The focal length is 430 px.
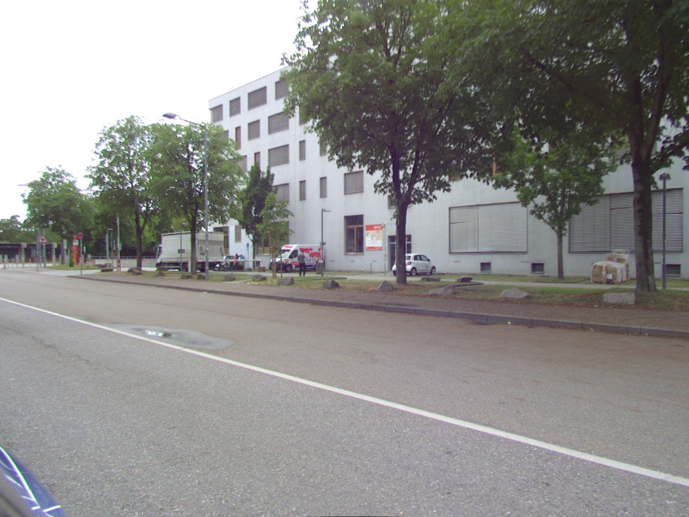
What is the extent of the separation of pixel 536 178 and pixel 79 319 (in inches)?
910

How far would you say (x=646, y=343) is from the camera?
276 inches

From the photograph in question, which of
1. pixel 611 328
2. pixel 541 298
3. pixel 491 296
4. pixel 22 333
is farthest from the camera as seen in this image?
pixel 491 296

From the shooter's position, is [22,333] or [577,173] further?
[577,173]

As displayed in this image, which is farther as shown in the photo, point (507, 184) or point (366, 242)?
point (366, 242)

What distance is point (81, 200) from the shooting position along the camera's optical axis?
4319cm

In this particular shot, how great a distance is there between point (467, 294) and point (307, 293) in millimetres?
5809

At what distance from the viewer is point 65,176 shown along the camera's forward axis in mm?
49398

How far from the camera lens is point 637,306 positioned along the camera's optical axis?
32.7ft

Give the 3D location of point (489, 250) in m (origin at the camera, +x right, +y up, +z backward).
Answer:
(10.32, 0.53, -30.25)

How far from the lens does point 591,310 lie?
32.2ft

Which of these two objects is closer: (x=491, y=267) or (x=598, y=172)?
(x=598, y=172)

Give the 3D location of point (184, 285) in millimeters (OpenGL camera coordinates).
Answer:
(-7679, -1292, -20993)

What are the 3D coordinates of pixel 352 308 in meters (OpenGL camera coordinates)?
(0.24, -1.41, -12.36)

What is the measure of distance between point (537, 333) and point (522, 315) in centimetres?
161

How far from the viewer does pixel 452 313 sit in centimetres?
1047

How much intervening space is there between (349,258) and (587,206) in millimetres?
19666

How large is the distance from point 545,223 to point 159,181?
23.9 meters

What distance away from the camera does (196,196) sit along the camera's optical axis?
87.5 ft

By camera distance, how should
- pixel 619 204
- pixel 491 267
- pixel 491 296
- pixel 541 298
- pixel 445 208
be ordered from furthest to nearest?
pixel 445 208 > pixel 491 267 > pixel 619 204 > pixel 491 296 > pixel 541 298

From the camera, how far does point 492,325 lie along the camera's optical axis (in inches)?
358

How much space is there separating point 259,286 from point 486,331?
1314cm

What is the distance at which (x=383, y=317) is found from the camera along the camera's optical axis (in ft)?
35.1
